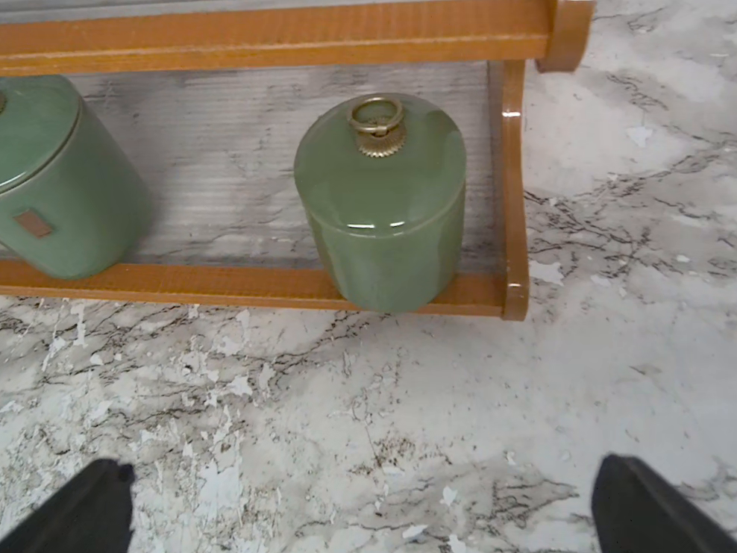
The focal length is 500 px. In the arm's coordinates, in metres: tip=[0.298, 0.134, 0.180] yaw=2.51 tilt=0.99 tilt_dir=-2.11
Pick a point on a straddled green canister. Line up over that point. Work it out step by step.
Straddled green canister: pixel (383, 151)
Where the gripper would land: (410, 507)
Offset right in the picture ≈ -0.001 m
Offset up in the picture ≈ 0.118 m
Picture right, in the arm's axes = (cos(yaw), sin(yaw)) = (cos(2.51), sin(2.51)) = (-0.807, 0.590)
Picture up, in the arm's axes = (-sin(yaw), cos(yaw)) = (-0.590, -0.807)
Move = offset right * picture right + offset up * picture up = -0.001 * (-0.807, 0.590) + 0.118 * (-0.590, -0.807) = (-0.069, -0.096) m
Target = tip + move = (0.298, 0.134) + (-0.069, -0.096) = (0.229, 0.038) m
Distance to move = sqrt((-0.069)^2 + (-0.096)^2) = 0.118 m
Lined up to begin with (within 0.02 m)? 0.118 >= 0.02, so no
